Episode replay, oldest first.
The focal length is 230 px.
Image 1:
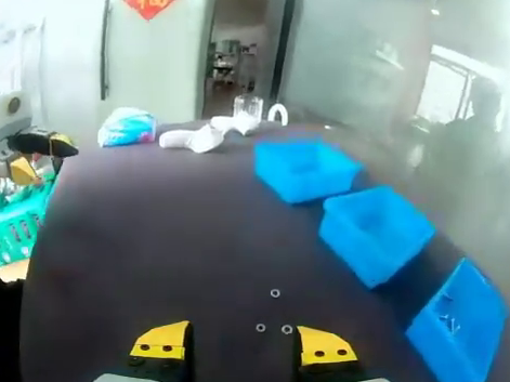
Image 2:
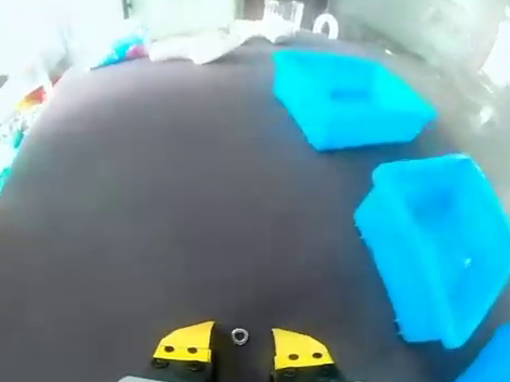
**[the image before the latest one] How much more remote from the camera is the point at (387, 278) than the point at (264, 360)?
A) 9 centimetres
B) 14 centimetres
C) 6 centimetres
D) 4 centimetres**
A)

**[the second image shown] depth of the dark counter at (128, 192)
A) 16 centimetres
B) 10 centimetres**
A)

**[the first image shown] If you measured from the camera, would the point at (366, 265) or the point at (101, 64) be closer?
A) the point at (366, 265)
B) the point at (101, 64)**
A)

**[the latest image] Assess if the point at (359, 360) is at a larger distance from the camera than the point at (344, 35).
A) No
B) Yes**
A)

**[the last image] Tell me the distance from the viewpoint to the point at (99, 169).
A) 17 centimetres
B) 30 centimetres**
A)

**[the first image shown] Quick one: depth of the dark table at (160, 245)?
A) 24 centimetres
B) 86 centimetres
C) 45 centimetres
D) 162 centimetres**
A)

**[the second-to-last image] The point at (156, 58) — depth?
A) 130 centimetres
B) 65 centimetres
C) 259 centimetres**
A)

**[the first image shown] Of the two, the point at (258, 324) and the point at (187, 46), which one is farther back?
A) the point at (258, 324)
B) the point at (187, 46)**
B)

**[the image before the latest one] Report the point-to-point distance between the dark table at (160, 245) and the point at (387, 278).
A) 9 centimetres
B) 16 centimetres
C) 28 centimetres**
C)

